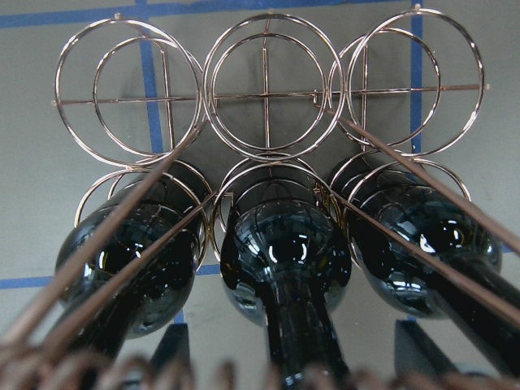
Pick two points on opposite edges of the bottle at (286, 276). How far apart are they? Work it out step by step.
Actual span: about 6.5 cm
Edges: (228, 290), (350, 261)
Span in pixels = sqrt((350 - 228)^2 + (290 - 261)^2) = 125 px
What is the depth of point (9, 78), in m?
0.324
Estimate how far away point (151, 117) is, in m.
0.334
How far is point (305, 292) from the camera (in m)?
0.154
